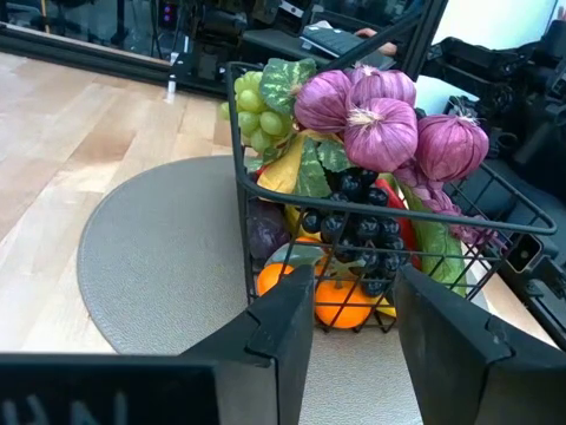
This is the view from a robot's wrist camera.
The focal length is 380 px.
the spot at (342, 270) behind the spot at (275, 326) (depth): 8 inches
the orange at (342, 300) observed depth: 11 inches
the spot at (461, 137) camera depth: 10 inches
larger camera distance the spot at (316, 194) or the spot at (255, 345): the spot at (316, 194)
